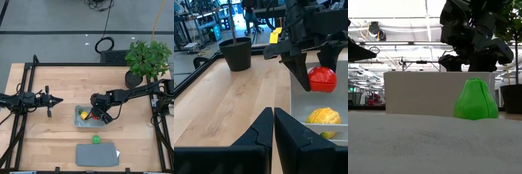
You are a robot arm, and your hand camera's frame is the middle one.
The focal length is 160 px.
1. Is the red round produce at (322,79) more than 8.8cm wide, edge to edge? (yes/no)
no
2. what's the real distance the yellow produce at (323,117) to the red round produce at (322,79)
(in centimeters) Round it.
7cm
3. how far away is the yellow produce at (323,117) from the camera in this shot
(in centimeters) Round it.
25cm
